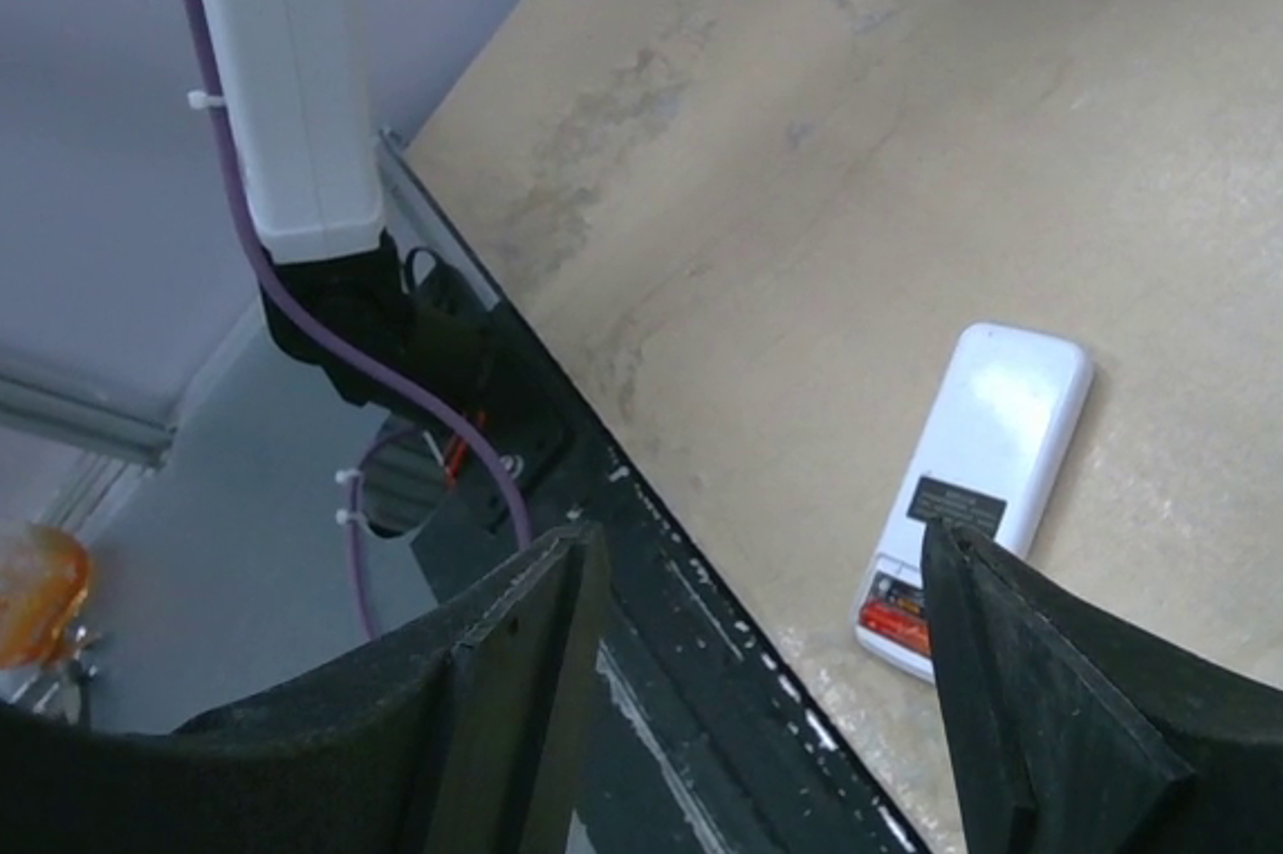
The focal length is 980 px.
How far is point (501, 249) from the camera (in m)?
0.617
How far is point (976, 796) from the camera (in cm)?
11.0
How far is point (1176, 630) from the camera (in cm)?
31.9
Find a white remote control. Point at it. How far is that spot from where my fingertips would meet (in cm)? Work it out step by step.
Where the fingertips would meet: at (763, 515), depth ≈ 14.8 cm
White remote control: at (999, 429), depth ≈ 36.1 cm
Ahead = object depth − fingertip depth = 36.1 − 14.8 = 21.3 cm
Right of the fingertips ≈ 8.4 cm
Down from the fingertips ≈ 0.6 cm
Straight-line distance = √(ahead² + right² + down²) = √(21.3² + 8.4² + 0.6²) = 22.9 cm
